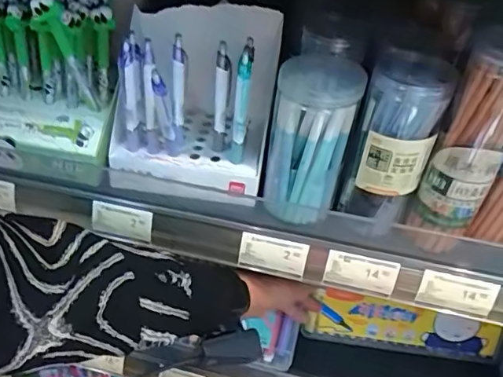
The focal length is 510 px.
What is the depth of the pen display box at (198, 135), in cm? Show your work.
Endpoints: (220, 1), (190, 185)
Actual size ~ 18.4 cm
Size in pixels = sqrt((220 - 190)**2 + (185 - 1)**2) = 186 px
Distance from the camera = focal length * actual size / size in pixels = 510 * 18.4 / 186 = 50.5 cm
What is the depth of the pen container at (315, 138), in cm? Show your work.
Endpoints: (329, 54), (287, 222)
Actual size ~ 16.2 cm
Size in pixels = sqrt((329 - 287)**2 + (222 - 54)**2) = 173 px
Distance from the camera = focal length * actual size / size in pixels = 510 * 16.2 / 173 = 47.8 cm
